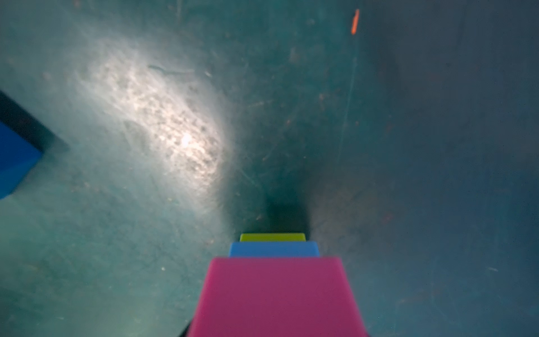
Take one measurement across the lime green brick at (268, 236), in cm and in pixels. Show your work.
Actual span ~ 3.0 cm
Edge pixels: (240, 237), (305, 236)
Span in the image = sqrt((305 - 240)**2 + (237 - 236)**2) = 65 px
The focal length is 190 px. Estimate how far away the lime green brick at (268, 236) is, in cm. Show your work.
Distance = focal length * actual span / span in the image = 190 * 3.0 / 65 = 8.8 cm
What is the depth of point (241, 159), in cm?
8.0
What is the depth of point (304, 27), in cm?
6.3
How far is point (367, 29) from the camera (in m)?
0.06
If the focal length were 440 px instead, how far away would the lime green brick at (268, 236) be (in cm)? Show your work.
Distance = focal length * actual span / span in the image = 440 * 3.0 / 65 = 20.3 cm
